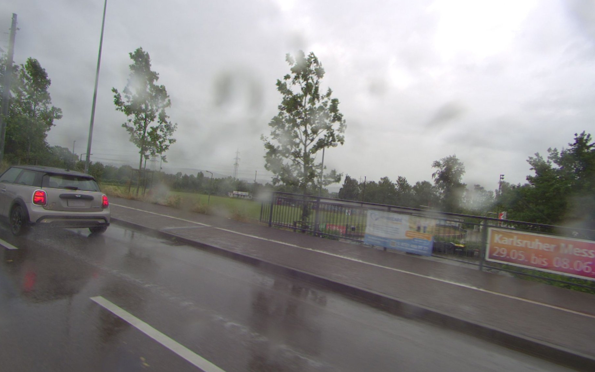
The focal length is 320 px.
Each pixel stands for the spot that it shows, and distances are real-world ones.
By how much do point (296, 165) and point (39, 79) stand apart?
23.3m

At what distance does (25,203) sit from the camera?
6.21 meters

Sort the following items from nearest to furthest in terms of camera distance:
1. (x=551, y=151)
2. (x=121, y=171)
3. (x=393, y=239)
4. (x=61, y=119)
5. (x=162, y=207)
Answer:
1. (x=121, y=171)
2. (x=393, y=239)
3. (x=162, y=207)
4. (x=61, y=119)
5. (x=551, y=151)

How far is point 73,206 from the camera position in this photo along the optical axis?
6565mm

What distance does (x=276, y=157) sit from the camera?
43.4ft

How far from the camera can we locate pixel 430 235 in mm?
8662

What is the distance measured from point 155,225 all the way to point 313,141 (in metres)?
6.39

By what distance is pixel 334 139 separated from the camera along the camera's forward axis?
508 inches

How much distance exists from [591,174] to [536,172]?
22.6 feet

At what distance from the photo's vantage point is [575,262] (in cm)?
683

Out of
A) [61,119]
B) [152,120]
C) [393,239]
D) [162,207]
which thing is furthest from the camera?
[61,119]

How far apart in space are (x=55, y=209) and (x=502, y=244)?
9788 millimetres

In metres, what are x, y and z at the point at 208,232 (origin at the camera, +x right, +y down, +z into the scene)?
(-2.63, 1.33, 9.46)

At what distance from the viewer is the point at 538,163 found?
30.6 m

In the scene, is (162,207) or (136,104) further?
(136,104)

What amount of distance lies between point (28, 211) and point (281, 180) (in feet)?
23.3

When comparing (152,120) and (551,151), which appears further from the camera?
(551,151)

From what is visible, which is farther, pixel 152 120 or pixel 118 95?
pixel 152 120

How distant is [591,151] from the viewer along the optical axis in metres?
29.8

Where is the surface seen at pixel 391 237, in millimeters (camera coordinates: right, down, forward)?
(2735, 1426, 9247)

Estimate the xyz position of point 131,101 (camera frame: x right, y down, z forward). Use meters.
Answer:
(-8.91, -4.36, 17.53)

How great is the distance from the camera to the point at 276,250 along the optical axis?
7922mm

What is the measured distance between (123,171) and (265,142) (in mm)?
6199
